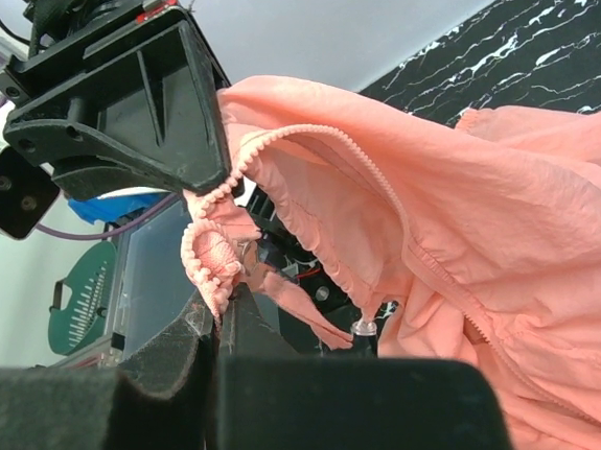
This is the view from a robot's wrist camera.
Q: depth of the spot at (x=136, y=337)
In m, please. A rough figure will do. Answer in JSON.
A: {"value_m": 0.82}
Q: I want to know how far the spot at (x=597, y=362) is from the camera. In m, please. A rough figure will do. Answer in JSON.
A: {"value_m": 0.32}
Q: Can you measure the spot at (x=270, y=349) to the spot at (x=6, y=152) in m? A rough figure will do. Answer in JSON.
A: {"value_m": 0.21}
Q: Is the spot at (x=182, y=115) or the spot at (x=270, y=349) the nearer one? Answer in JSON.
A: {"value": "spot at (x=270, y=349)"}
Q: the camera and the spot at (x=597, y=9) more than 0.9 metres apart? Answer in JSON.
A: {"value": false}
